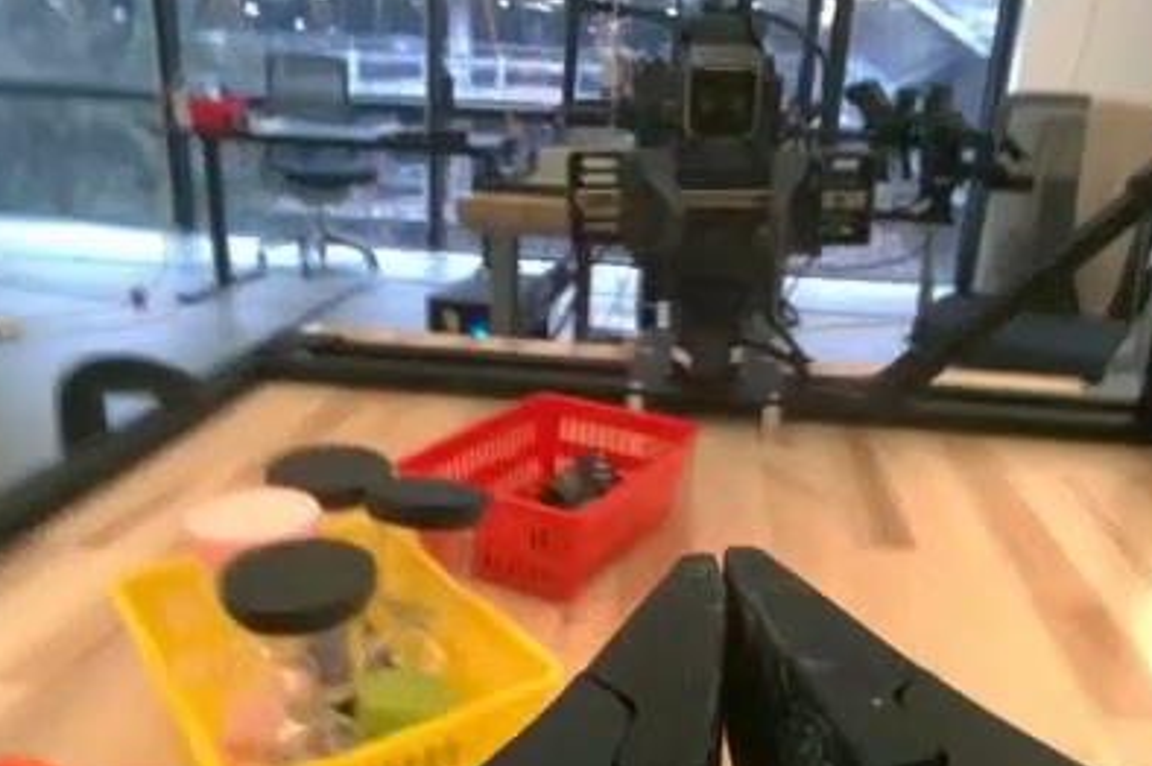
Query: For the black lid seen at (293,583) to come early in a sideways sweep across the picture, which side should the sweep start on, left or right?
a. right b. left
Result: b.
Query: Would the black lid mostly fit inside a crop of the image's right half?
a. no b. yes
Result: a.
